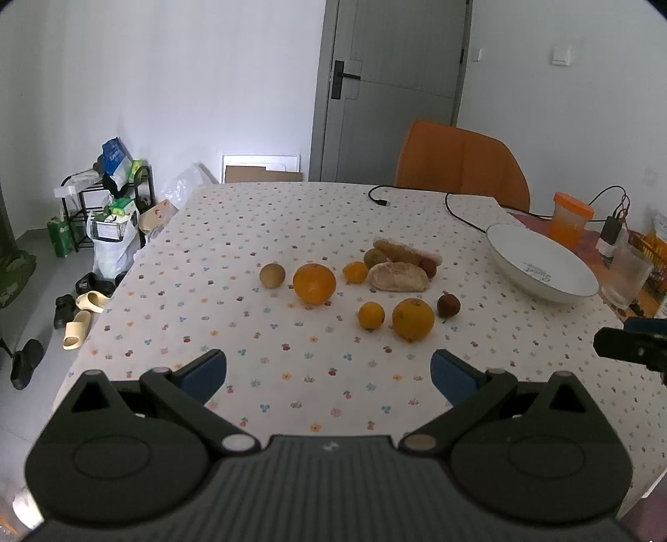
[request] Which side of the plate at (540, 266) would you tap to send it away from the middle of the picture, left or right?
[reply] left
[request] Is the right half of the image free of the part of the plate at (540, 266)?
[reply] no
